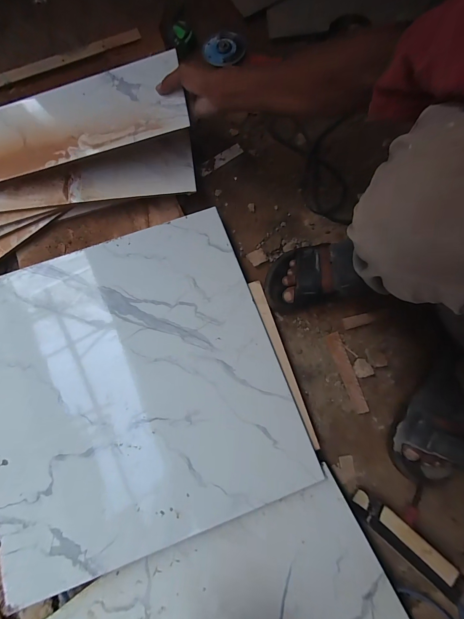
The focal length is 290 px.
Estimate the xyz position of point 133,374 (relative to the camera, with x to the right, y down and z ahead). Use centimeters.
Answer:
(-17.2, 10.4, 48.3)

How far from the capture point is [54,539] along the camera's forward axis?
1.461 feet

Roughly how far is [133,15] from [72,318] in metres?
0.81

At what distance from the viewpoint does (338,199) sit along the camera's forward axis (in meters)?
0.60

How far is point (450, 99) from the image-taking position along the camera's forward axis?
176 mm

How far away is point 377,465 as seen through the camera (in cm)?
56.7

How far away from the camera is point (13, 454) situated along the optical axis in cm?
45.0

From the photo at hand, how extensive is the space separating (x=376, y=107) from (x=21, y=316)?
0.59 m

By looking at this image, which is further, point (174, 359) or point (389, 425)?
point (389, 425)

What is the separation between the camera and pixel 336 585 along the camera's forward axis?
1.612 ft

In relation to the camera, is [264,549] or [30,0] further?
[30,0]

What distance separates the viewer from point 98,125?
442mm

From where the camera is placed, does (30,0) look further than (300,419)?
Yes

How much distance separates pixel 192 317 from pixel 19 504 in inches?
15.34

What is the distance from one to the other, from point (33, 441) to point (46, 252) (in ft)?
1.11

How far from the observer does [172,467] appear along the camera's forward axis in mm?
475

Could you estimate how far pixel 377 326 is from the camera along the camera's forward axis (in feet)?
1.91

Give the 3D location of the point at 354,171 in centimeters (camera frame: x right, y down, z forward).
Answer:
(24.8, -29.3, 59.1)

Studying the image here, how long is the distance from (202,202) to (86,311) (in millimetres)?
322

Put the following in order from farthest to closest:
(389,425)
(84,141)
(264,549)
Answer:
(389,425) → (264,549) → (84,141)

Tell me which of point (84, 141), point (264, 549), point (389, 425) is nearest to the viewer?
point (84, 141)

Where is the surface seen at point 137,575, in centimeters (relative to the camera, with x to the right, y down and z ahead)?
(-15.0, 39.7, 47.3)

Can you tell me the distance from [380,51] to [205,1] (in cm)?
66.8
